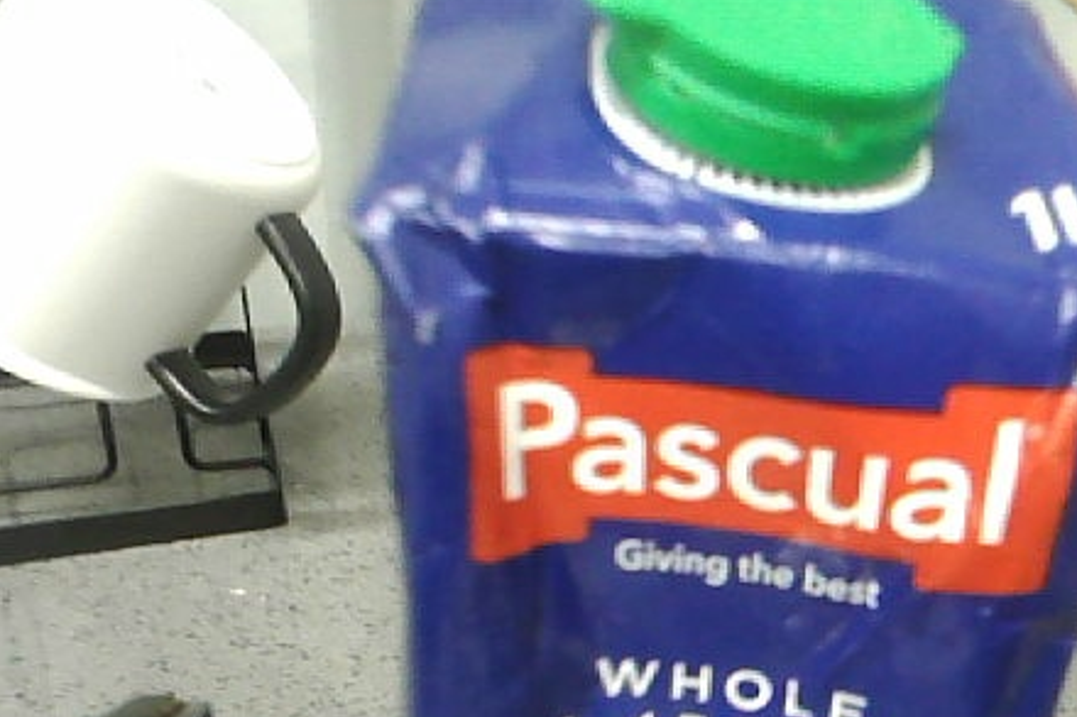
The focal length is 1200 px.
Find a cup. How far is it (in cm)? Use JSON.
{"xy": [113, 155], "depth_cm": 28.9}
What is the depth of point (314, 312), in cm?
34.2
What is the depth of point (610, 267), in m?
0.089
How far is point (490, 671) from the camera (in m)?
0.106
